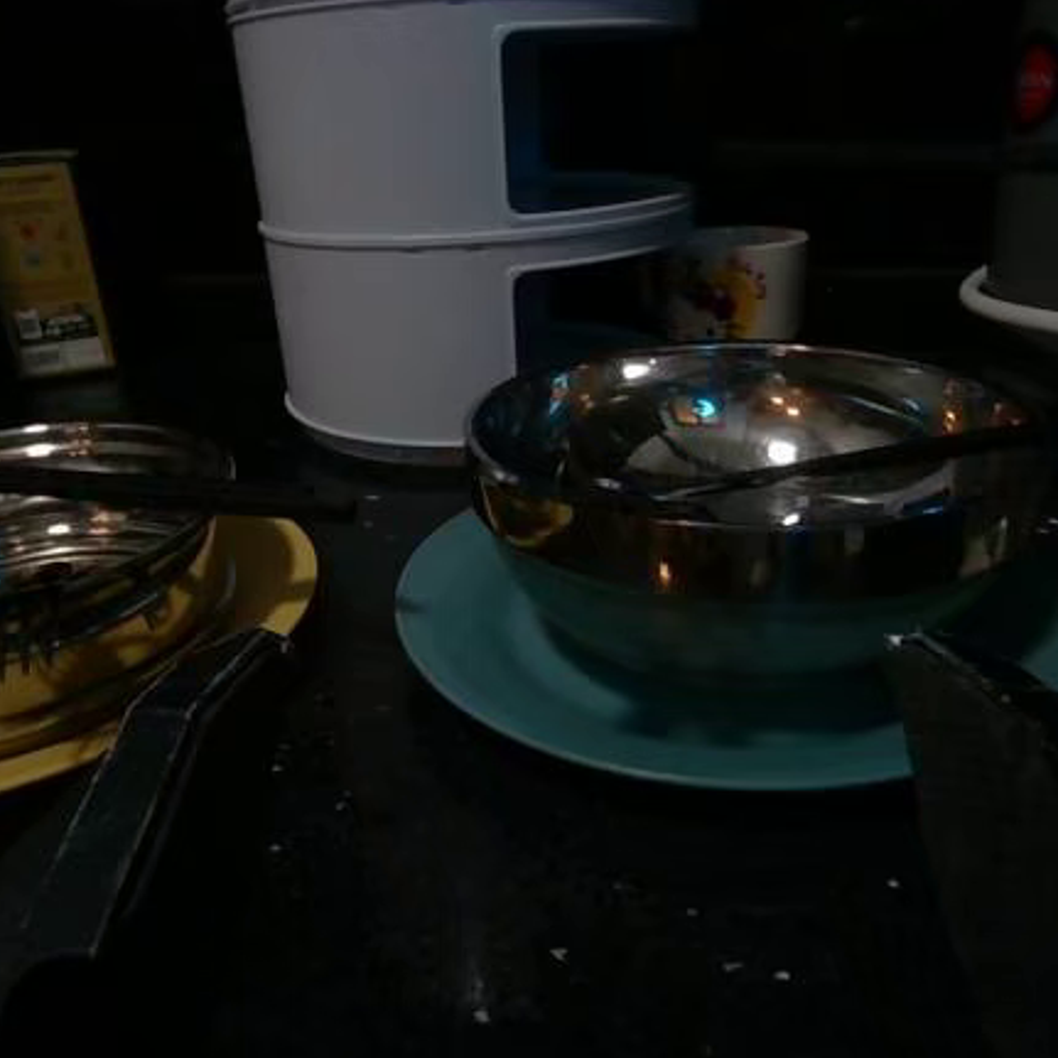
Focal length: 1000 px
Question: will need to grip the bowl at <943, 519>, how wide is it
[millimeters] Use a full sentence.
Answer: The bowl at <943, 519> is approximately 151 mm in width.

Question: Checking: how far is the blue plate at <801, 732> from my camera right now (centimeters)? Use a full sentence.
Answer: Along the camera's viewing axis, the blue plate at <801, 732> is 27.5 cm out.

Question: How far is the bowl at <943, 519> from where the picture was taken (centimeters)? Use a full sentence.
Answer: The estimated depth of the bowl at <943, 519> from the camera is 24.0 cm.

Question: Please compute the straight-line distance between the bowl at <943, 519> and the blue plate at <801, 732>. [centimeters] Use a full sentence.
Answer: Between the bowl at <943, 519> and the blue plate at <801, 732>, the distance is 7.2 cm.

